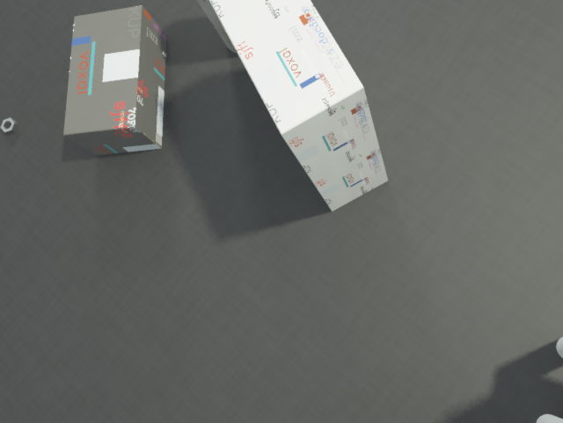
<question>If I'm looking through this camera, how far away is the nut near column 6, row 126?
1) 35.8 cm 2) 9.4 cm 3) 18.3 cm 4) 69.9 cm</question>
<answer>4)</answer>
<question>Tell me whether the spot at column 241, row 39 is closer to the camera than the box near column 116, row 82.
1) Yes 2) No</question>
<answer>1)</answer>
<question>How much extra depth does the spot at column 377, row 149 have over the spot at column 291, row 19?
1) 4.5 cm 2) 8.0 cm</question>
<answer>2)</answer>
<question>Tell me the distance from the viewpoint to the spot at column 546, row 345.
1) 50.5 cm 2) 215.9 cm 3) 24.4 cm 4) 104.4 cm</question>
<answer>1)</answer>
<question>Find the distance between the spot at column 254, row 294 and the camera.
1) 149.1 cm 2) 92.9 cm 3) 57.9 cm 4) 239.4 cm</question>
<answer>3)</answer>
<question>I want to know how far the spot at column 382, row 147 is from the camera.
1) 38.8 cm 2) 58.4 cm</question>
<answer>2)</answer>
